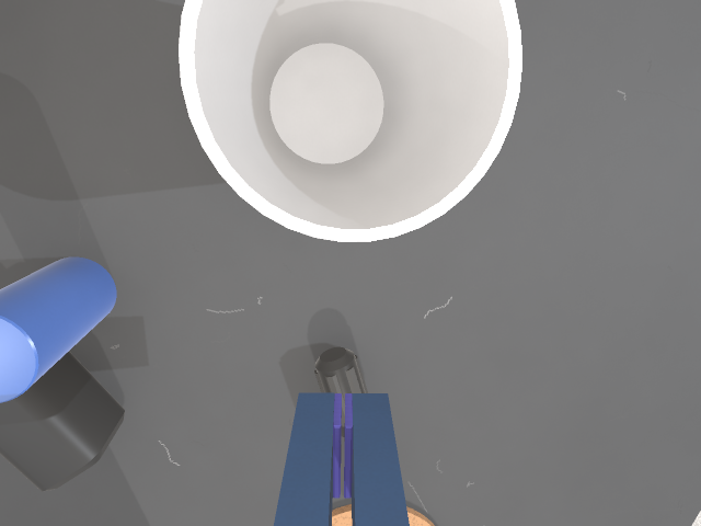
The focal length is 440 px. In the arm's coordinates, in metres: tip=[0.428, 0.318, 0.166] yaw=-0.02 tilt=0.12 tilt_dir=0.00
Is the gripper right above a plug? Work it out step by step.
Plug: pixel (58, 424)
Spot straight below the gripper: (324, 323)
Offset right in the image ≈ -0.100 m
Offset up in the image ≈ -0.022 m
Image right, in the arm's axes = (cos(yaw), sin(yaw)) = (cos(-0.02), sin(-0.02)) = (1.000, -0.020)
Image up, in the arm's axes = (-sin(yaw), cos(yaw)) = (0.020, 1.000)
Move = offset right × image right + offset up × image up = -0.100 × (1.000, -0.020) + (-0.022) × (0.020, 1.000) = (-0.100, -0.020) m
Goal = tip + move = (0.428, 0.318) + (-0.100, -0.020) = (0.328, 0.298) m
Length of the move = √((-0.100)² + (-0.020)²) = 0.102 m
Lined up (within 0.02 m)? 0.102 ≥ 0.02, so no
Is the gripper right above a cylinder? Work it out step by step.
Cylinder: pixel (48, 318)
Spot straight below the gripper: (324, 323)
Offset right in the image ≈ -0.089 m
Offset up in the image ≈ 0.025 m
Image right, in the arm's axes = (cos(yaw), sin(yaw)) = (cos(-0.02), sin(-0.02)) = (1.000, -0.020)
Image up, in the arm's axes = (-sin(yaw), cos(yaw)) = (0.020, 1.000)
Move = offset right × image right + offset up × image up = -0.089 × (1.000, -0.020) + 0.025 × (0.020, 1.000) = (-0.088, 0.027) m
Goal = tip + move = (0.428, 0.318) + (-0.088, 0.027) = (0.340, 0.345) m
Length of the move = √((-0.088)² + 0.027²) = 0.092 m
Lined up (within 0.02 m)? 0.092 ≥ 0.02, so no
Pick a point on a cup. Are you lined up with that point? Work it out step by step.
Cup: pixel (351, 105)
Spot straight below the gripper: (324, 323)
Offset right in the image ≈ 0.010 m
Offset up in the image ≈ 0.093 m
Image right, in the arm's axes = (cos(yaw), sin(yaw)) = (cos(-0.02), sin(-0.02)) = (1.000, -0.020)
Image up, in the arm's axes = (-sin(yaw), cos(yaw)) = (0.020, 1.000)
Move = offset right × image right + offset up × image up = 0.010 × (1.000, -0.020) + 0.093 × (0.020, 1.000) = (0.012, 0.093) m
Goal = tip + move = (0.428, 0.318) + (0.012, 0.093) = (0.440, 0.411) m
Length of the move = √(0.012² + 0.093²) = 0.094 m
Lined up (within 0.02 m)? 0.094 ≥ 0.02, so no
